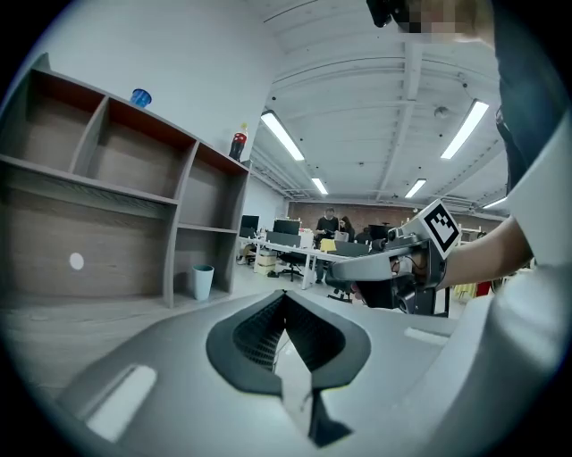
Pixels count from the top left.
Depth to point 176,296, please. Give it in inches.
15.4 inches

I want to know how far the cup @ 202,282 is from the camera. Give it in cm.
42.4 centimetres

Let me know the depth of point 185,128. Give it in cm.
39.0 centimetres

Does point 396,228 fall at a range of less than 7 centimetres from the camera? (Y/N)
N

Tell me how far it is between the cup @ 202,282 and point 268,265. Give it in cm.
266.5 centimetres

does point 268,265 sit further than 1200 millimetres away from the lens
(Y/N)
Y

